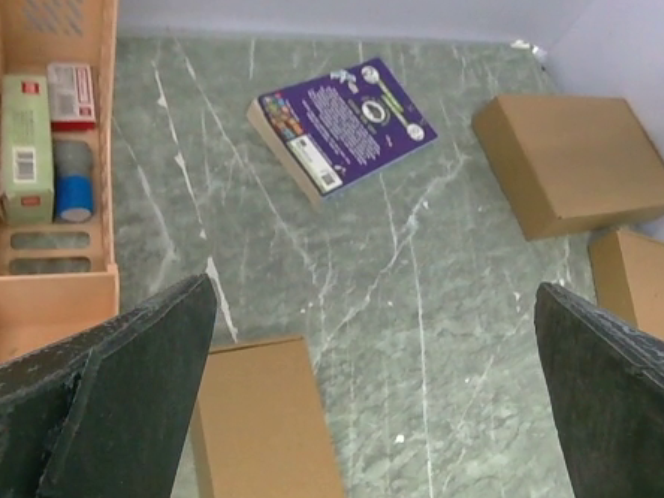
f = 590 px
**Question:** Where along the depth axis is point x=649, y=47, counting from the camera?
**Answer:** Looks like 79.0 cm.

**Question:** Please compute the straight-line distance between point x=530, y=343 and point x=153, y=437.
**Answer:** They're about 57.8 cm apart.

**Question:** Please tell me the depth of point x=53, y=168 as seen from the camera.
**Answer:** Somewhere near 50.7 cm.

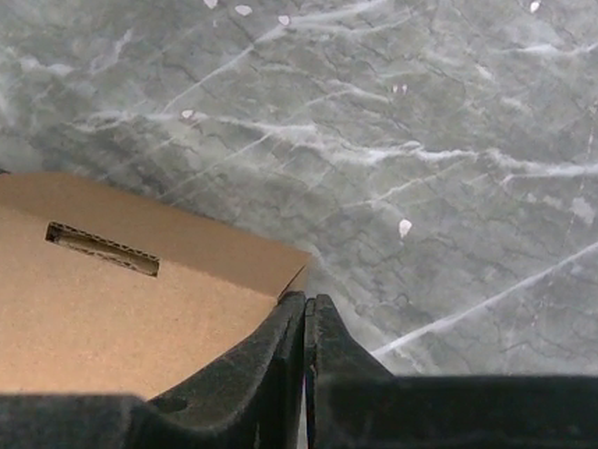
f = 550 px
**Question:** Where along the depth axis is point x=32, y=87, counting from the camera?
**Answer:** Looks like 18.8 cm.

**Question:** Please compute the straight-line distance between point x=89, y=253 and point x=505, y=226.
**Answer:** They're about 12.0 cm apart.

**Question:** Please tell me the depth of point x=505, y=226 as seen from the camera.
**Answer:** Somewhere near 16.8 cm.

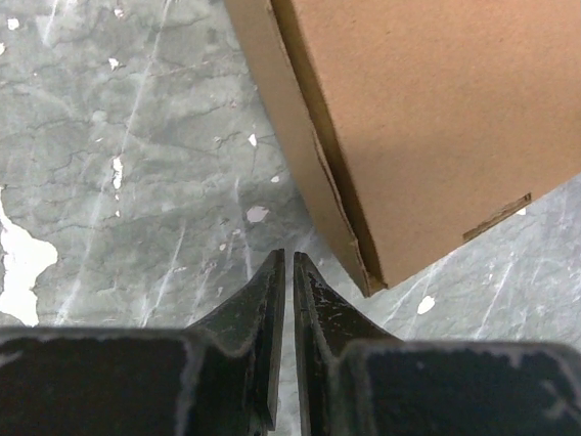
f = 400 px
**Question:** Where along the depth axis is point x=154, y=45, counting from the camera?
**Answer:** Looks like 12.8 cm.

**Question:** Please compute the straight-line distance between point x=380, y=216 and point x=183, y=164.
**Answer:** They're about 7.2 cm apart.

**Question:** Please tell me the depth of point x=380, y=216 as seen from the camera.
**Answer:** Somewhere near 11.4 cm.

